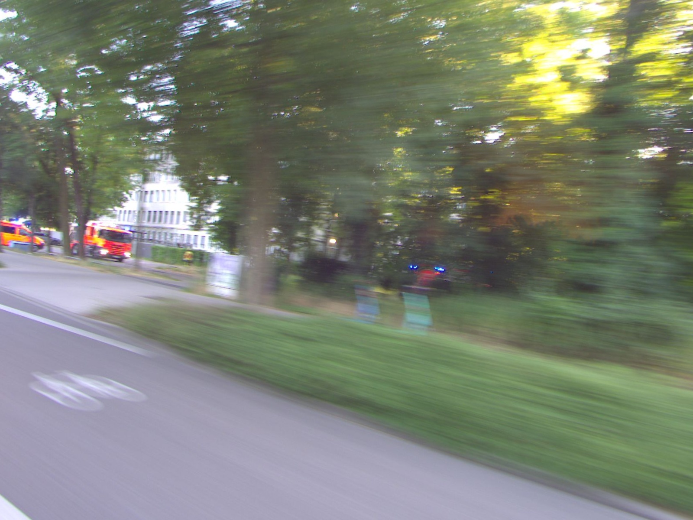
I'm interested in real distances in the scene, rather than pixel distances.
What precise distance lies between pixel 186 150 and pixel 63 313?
4.31m

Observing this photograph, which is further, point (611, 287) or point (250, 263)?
point (611, 287)

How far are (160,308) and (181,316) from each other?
2.98 ft

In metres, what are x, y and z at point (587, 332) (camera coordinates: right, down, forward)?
(4.92, 1.43, 8.92)

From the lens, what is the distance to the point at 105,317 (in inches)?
324

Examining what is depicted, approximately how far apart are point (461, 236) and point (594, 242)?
4659 millimetres

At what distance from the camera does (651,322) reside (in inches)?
343

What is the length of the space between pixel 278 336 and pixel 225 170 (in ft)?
14.3

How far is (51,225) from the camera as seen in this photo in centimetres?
2969

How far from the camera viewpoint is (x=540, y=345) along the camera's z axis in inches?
384

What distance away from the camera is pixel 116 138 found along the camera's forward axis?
8374 millimetres

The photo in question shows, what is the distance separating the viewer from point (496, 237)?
19.1m

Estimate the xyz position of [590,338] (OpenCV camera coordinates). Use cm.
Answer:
(524, 164, 938)

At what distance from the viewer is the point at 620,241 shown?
10447 millimetres

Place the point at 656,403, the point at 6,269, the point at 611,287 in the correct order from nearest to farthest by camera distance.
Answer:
1. the point at 656,403
2. the point at 611,287
3. the point at 6,269

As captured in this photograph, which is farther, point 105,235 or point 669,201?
point 105,235

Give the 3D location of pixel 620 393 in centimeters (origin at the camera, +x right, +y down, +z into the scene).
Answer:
(262, 123, 417)

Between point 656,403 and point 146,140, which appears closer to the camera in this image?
point 656,403

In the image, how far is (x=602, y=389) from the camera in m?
4.23

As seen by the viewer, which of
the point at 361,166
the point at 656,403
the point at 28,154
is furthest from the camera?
the point at 28,154

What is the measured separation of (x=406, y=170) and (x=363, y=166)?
664 mm

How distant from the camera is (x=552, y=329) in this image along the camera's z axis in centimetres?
906

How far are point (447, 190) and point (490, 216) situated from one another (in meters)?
6.39
